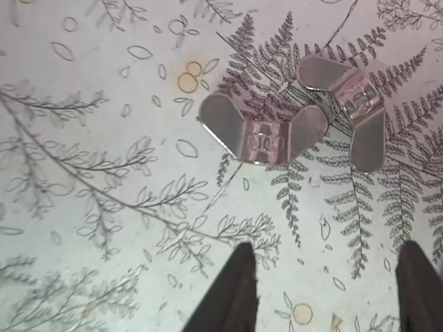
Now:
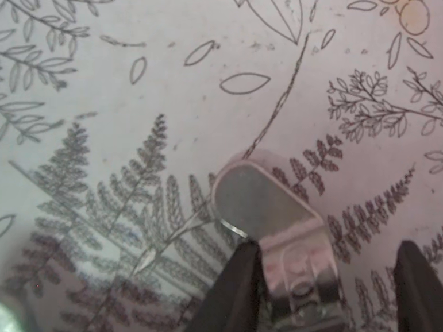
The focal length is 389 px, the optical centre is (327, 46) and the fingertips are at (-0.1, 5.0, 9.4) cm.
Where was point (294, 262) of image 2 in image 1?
[352, 87]
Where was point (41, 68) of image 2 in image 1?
out of view
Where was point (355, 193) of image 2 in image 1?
[393, 59]
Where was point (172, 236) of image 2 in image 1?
[296, 75]
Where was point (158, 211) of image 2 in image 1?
[288, 62]
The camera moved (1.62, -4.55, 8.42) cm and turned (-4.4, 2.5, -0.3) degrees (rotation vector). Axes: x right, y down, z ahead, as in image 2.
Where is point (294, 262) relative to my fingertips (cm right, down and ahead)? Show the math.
Match in image 1: (352, 87)
Lens distortion: small
Corrected for the turn = (352, 87) rotated by (4.4, -2.5, 0.3) degrees = (335, 57)
Shift in y = 57 - 262 = -205 px
Pixels from centre = 57 - 46 = 11 px
Depth = (focal length * move down - pixels from centre * move ahead) / shift = (389 * (-4.55) - 11 * 8.42) / (-205) = (-1769.95 - 92.62) / (-205) = -1862.57 / (-205) = 9.1 cm
Right of the camera: about -0.8 cm
Down from the camera: about 4.7 cm
From the fingertips = (right, down, depth) - fingertips = (-0.8, 4.7, 9.1) - (-0.1, 5.0, 9.4) = (-0.7, -0.3, -0.3) cm
Would closing now pinch that exact spot? yes
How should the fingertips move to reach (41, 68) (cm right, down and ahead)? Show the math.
Match in image 1: out of view, so can't triangulate
Depth: about 9.4 cm
Right of the camera = (x - centre x) * depth / focal length = (41 - 327) * 9.4 / 389 = -6.9 cm
Down from the camera = (y - centre y) * depth / focal length = (68 - 46) * 9.4 / 389 = 0.5 cm
From the fingertips = (right, down, depth) - fingertips = (-6.9, 0.5, 9.4) - (-0.1, 5.0, 9.4) = (-6.8, -4.5, 0.0) cm
Would closing now pinch that exact spot? no
